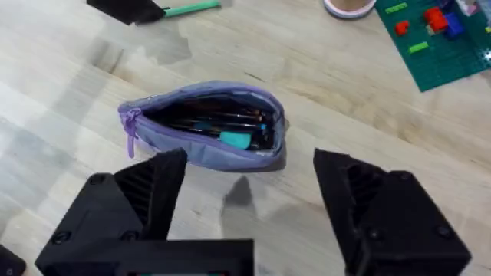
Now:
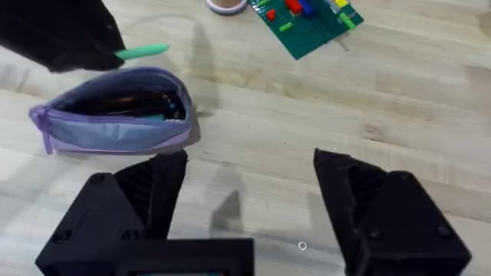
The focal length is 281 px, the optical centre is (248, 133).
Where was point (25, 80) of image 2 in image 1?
[119, 61]
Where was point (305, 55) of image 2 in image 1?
[435, 88]
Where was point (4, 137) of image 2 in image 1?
[92, 119]
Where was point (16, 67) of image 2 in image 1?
[110, 45]
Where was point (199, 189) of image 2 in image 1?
[272, 225]
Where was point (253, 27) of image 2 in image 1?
[374, 41]
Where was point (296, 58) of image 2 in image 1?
[422, 90]
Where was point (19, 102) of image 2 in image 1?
[111, 84]
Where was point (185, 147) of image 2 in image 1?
[266, 173]
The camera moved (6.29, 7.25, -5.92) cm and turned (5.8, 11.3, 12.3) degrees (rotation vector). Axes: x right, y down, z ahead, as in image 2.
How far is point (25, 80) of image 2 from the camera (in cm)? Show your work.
In image 1: (119, 61)
Lens distortion: small
Without the rotation = (119, 61) rotated by (-5.8, -11.3, -12.3) degrees = (36, 122)
Shift in y = 122 − 80 = 42 px
Pixels from centre = 122 − 133 = -11 px
Depth = (focal length × move down − pixels from centre × move ahead) ÷ shift = (281 × 7.25 − (-11) × (-5.92)) ÷ 42 = (2037.25 − 65.12) ÷ 42 = 1972.13 ÷ 42 = 47.0 cm
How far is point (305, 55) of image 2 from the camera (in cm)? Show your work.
In image 1: (435, 88)
Lens distortion: small
Without the rotation = (435, 88) rotated by (-5.8, -11.3, -12.3) degrees = (353, 91)
Shift in x = 353 − 305 = 48 px
Pixels from centre = 353 − 248 = 105 px
Depth = (focal length × move right − pixels from centre × move ahead) ÷ shift = (281 × 6.29 − 105 × (-5.92)) ÷ 48 = (1767.49 − (-621.6)) ÷ 48 = 2389.09 ÷ 48 = 49.8 cm
